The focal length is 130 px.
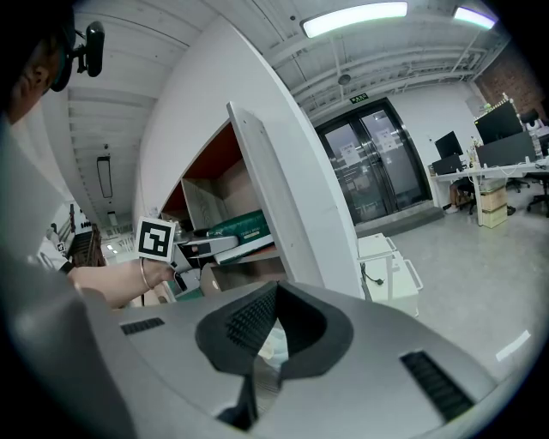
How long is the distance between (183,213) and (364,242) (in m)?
1.413

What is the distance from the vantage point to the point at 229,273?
0.374 metres

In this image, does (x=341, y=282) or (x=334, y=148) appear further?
(x=334, y=148)

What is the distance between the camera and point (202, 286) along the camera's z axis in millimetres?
685

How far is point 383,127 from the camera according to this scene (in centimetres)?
192.1

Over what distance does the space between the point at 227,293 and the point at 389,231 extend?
298.5 centimetres

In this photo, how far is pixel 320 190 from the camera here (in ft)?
0.927

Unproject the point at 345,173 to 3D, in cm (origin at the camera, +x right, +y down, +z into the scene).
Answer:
(148.5, -99.7, 256.8)

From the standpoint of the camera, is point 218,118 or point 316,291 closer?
point 316,291

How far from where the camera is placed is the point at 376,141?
82.33 inches

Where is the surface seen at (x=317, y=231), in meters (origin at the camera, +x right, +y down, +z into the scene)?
(0.096, 0.031, 0.301)

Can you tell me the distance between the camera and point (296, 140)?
28.4cm

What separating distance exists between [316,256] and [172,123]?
42.39 inches

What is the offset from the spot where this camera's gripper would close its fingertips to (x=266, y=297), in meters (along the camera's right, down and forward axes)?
(-0.001, 0.006, -0.018)

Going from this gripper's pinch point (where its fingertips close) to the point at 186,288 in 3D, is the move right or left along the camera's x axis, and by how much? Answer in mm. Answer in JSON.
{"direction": "left", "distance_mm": 170}

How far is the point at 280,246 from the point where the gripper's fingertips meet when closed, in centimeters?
10.2

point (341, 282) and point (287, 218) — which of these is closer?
point (287, 218)

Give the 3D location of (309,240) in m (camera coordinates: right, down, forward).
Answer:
(0.078, 0.053, 0.310)

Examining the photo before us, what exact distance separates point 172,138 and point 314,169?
0.875 meters

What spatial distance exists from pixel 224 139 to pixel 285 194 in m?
0.189

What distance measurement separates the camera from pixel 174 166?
0.598 metres

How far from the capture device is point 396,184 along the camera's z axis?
2071mm

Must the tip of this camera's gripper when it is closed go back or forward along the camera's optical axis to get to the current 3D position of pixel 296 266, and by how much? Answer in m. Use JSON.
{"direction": "forward", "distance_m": 0.115}

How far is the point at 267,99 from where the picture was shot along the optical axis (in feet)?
0.965

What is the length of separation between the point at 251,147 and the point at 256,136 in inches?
2.19

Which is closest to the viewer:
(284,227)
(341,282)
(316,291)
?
(316,291)

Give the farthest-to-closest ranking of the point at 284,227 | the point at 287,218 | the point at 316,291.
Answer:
1. the point at 287,218
2. the point at 284,227
3. the point at 316,291
